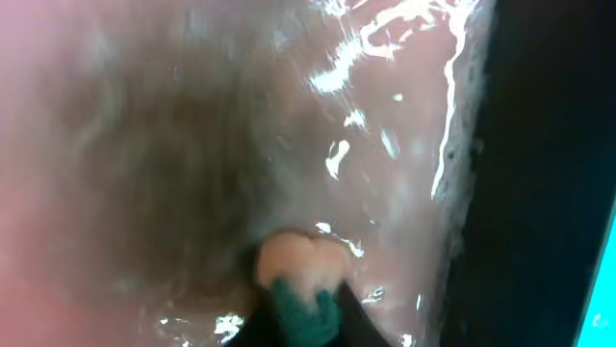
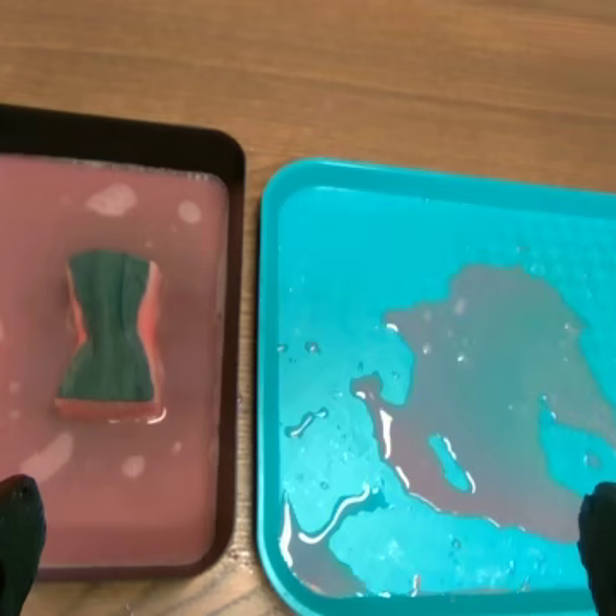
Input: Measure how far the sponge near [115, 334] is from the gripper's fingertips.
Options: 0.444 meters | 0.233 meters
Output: 0.233 meters
